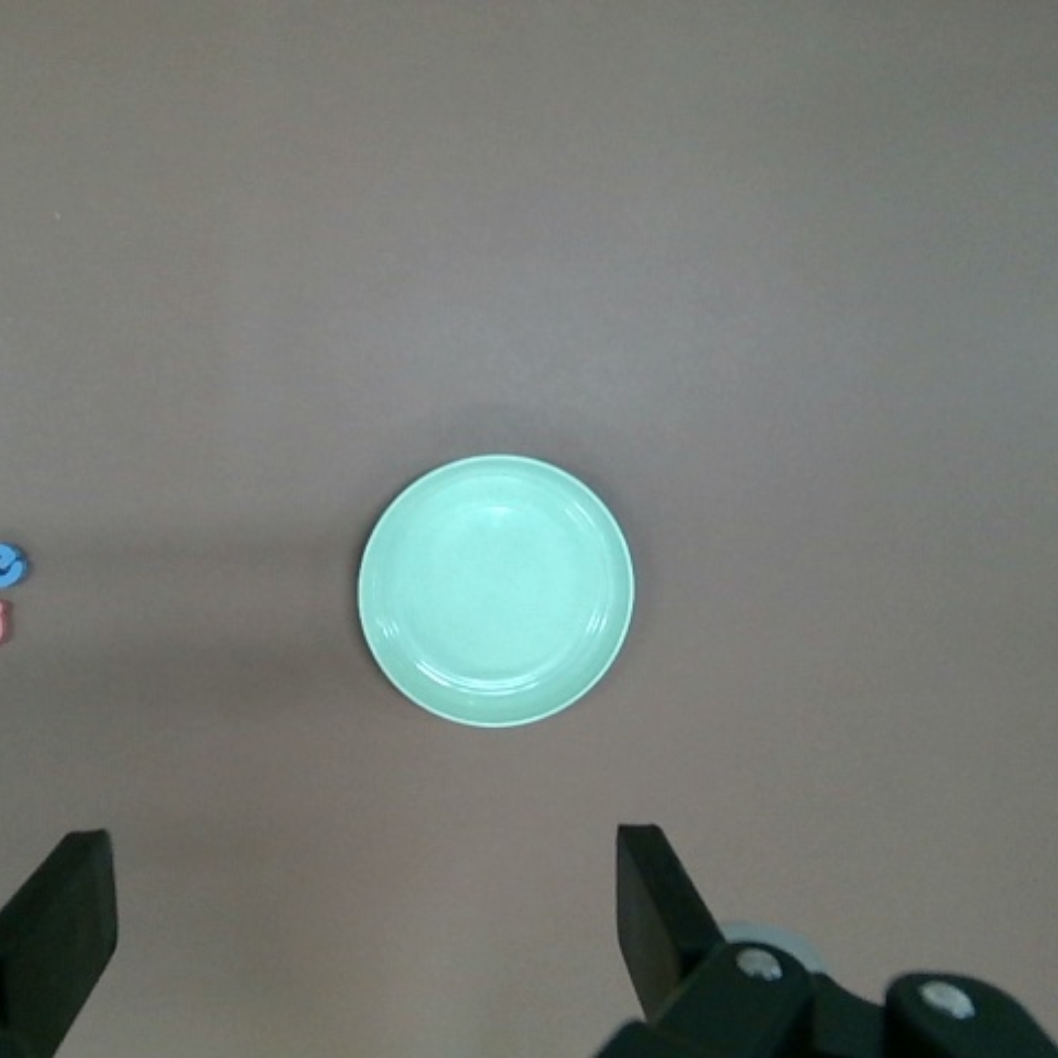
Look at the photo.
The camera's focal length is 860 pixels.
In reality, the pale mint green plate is 199 mm wide.
